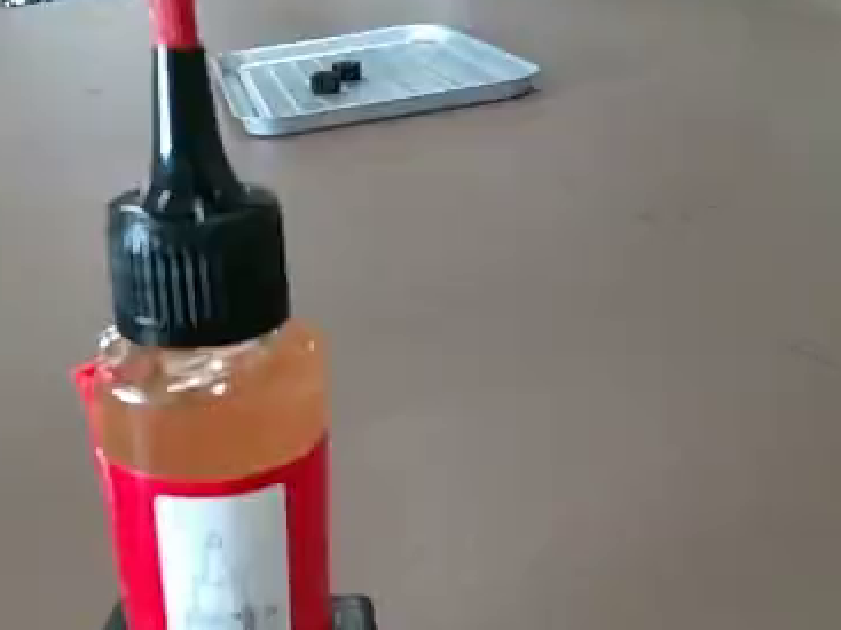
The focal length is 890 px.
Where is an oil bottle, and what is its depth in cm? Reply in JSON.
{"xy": [207, 381], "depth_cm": 10.4}
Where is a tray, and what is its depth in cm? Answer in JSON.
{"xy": [420, 67], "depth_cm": 65.8}
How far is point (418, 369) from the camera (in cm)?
27.6
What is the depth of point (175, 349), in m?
0.105
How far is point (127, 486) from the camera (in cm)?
11.0
